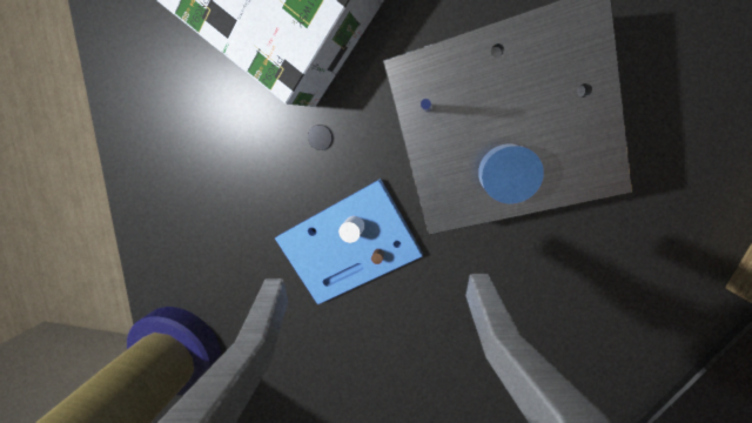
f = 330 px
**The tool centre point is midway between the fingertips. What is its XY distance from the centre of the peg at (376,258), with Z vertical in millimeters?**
49

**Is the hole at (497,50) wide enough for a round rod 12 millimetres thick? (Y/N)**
N

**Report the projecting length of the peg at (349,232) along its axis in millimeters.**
17

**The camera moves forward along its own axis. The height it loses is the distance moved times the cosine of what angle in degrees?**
18

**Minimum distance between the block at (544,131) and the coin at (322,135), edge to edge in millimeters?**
58

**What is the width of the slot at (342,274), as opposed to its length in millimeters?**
7

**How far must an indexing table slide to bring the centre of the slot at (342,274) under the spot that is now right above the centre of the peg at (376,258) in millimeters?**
37

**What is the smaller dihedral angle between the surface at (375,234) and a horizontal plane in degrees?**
0

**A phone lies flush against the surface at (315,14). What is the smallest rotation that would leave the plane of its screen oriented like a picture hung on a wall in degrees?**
90

